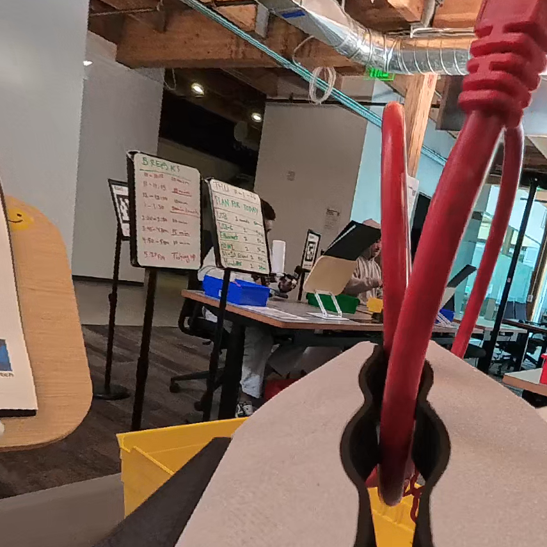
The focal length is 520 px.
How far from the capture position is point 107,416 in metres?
2.911

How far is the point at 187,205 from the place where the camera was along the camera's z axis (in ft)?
6.063

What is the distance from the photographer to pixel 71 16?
16.114 ft

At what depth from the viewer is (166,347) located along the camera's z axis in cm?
485.6
